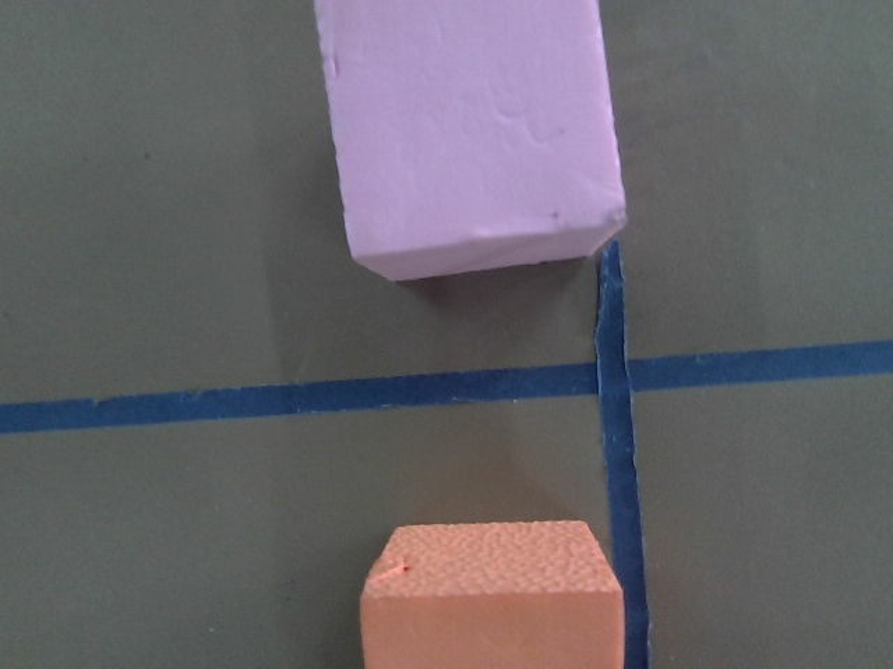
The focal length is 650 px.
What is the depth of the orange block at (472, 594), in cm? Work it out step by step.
Actual size ≈ 5.6 cm
Edge pixels: (362, 594), (623, 594)
Size in the image = 623 - 362 = 261 px
Distance = focal length * actual size / size in the image = 650 * 5.6 / 261 = 13.9 cm
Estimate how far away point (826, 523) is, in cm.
19.5
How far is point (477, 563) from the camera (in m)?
0.160
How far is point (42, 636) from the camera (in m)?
0.211
